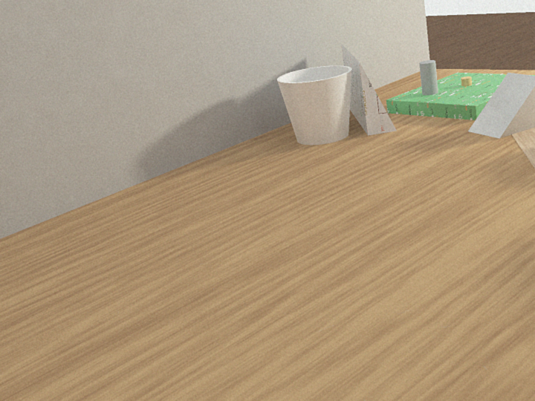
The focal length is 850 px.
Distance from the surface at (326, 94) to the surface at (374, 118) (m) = 0.07
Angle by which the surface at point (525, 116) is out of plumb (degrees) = 0
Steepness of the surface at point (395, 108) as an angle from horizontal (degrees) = 90
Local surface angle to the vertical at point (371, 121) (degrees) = 0
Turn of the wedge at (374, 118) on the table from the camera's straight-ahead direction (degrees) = 0
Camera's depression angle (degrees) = 18
